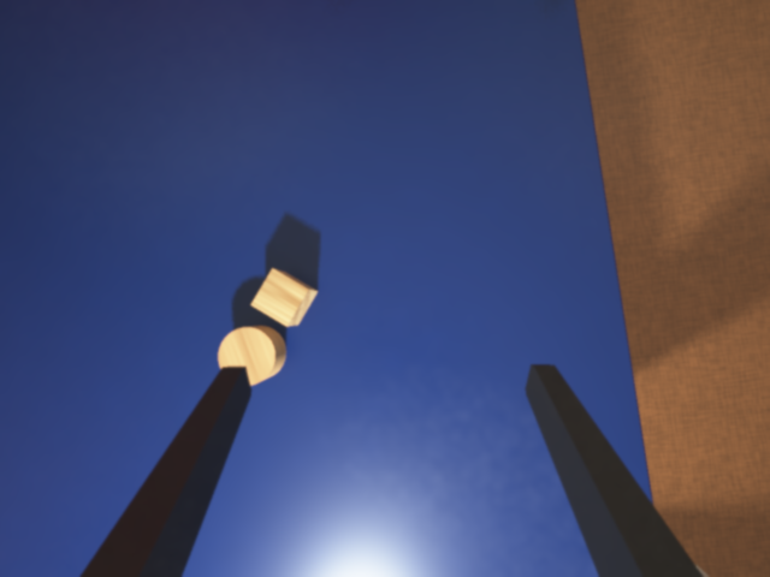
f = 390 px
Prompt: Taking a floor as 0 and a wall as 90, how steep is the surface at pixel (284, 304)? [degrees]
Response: 0 deg

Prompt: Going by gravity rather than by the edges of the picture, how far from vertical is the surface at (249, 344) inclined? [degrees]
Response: 90 deg

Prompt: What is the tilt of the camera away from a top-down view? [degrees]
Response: 4 deg

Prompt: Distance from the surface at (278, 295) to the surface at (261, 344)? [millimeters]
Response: 30 mm

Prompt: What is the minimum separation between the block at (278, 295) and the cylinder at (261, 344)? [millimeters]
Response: 11 mm

